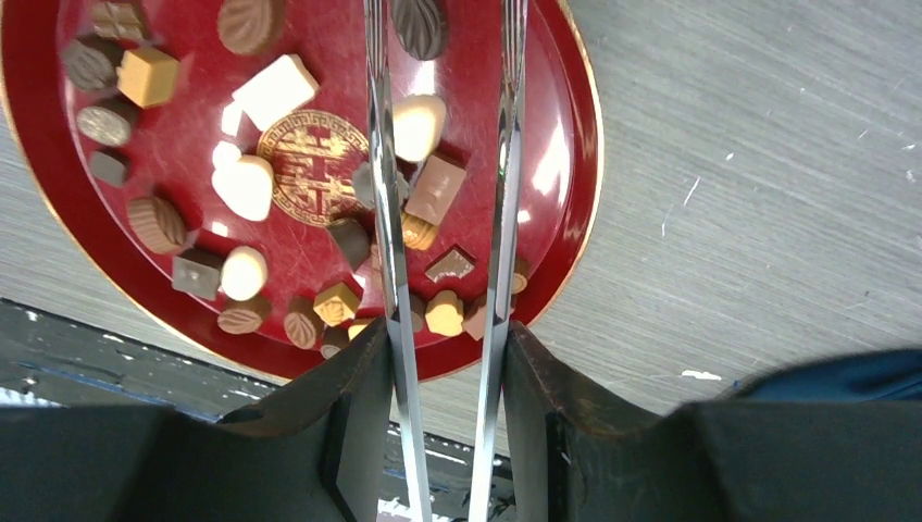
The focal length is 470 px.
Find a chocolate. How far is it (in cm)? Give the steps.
Location: (90, 57)
Edges: (62, 57), (116, 70)
Size in the image = √((116 − 62)² + (70 − 57)²) = 56 px
Actual size ≈ 2.5 cm
Depth = focal length × actual size ÷ size in the image = 470 × 2.5 ÷ 56 = 21.0 cm
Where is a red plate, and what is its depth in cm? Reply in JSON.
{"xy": [177, 136], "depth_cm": 25.8}
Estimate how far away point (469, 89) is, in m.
0.235
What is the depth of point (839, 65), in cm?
22.0
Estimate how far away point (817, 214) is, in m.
0.262
